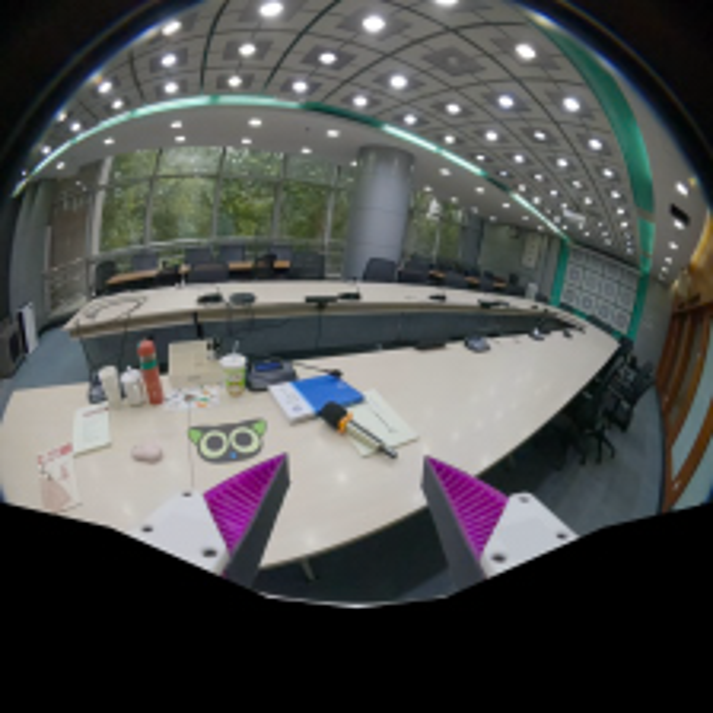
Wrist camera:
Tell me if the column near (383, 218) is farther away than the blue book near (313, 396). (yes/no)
Yes.
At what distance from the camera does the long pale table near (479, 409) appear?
That's 1.08 m.
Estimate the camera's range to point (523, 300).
It's about 4.88 m away.
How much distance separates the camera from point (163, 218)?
The camera is 3.77 m from point (163, 218).
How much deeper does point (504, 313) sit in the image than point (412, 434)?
Around 2.88 m deeper.
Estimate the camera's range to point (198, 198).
Roughly 4.02 m.
